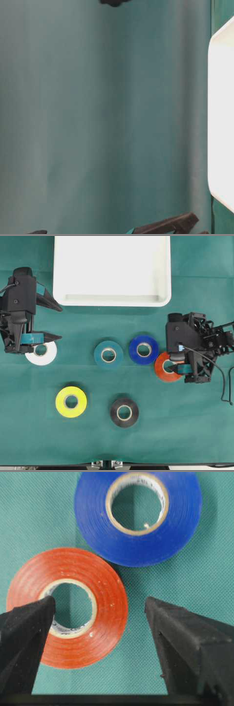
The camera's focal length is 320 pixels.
Input: Measure the straight-line distance from the red-orange roll located at (x=68, y=607) to the blue roll located at (x=138, y=516). [millimeters] Answer in a sentence.
Output: Between the red-orange roll located at (x=68, y=607) and the blue roll located at (x=138, y=516), the distance is 75 mm.
Input: Quick one: the spot at pixel (x=187, y=682) or the spot at pixel (x=51, y=586), which is farther out from the camera? Answer in a sentence.
Output: Between the spot at pixel (x=51, y=586) and the spot at pixel (x=187, y=682), the greater distance from the camera belongs to the spot at pixel (x=51, y=586).
Input: Say the depth of the blue roll located at (x=138, y=516). [millimeters] Answer in a sentence.
Output: The range from the camera to the blue roll located at (x=138, y=516) is 205 mm.
Input: From where this photo was taken, how far away is the red-orange roll located at (x=68, y=607)? [millimeters] Answer in a sentence.
Output: The estimated depth of the red-orange roll located at (x=68, y=607) from the camera is 209 mm.
Input: What is the distance between the camera and the spot at pixel (x=221, y=479)? [millimeters] Answer in a sentence.
Output: The distance from the camera to the spot at pixel (x=221, y=479) is 202 mm.
